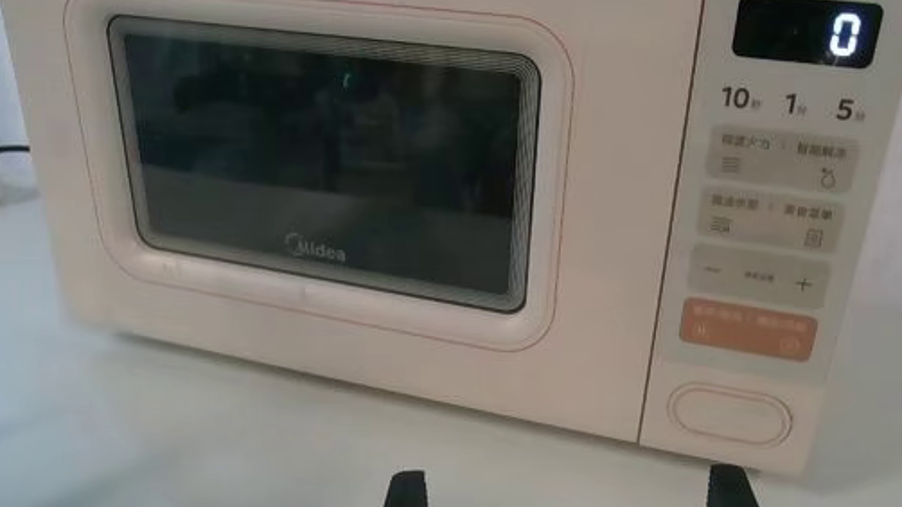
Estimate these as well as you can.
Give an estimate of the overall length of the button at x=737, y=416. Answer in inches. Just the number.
2.2
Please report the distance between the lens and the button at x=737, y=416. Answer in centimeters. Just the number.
33.6
